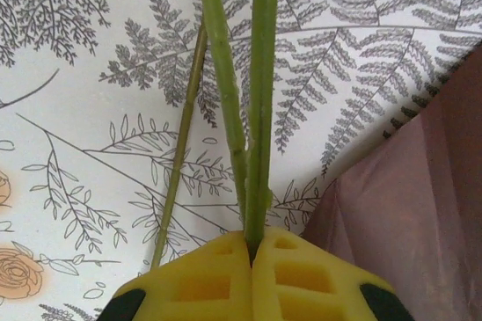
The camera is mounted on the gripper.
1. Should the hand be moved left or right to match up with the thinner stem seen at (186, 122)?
left
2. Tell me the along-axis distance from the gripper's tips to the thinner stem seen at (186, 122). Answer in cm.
3.6
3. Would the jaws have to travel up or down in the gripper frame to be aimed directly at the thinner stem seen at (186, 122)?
up
